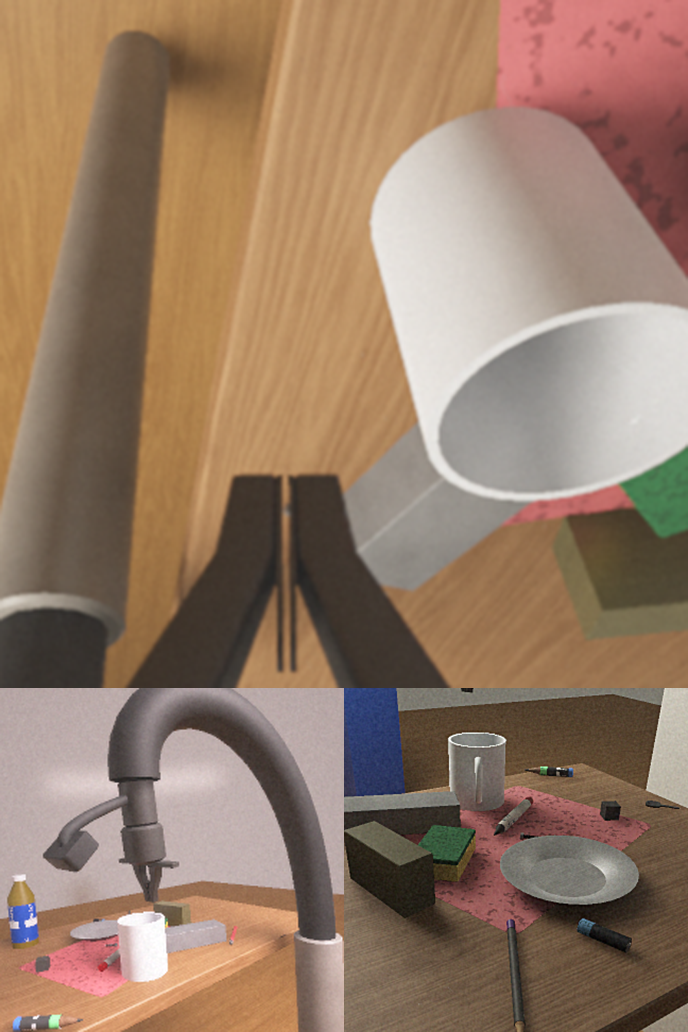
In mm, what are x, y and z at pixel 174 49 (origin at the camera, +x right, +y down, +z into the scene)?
(-230, -402, 981)

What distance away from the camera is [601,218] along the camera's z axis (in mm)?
207

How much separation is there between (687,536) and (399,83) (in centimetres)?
33.3

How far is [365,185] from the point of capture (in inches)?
10.37

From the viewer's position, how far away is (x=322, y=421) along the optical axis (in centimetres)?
35.7

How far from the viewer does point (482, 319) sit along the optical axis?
0.635ft

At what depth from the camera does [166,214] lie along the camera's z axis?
3.832ft

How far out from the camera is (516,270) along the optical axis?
0.643ft

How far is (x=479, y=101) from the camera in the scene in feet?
0.807

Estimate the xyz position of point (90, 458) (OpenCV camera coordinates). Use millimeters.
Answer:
(-171, 77, 483)

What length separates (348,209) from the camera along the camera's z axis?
0.270 meters

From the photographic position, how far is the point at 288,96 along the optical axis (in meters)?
0.235

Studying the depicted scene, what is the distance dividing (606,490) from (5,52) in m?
0.925

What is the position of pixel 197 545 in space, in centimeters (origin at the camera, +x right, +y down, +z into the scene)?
(-8.7, 11.8, 42.6)
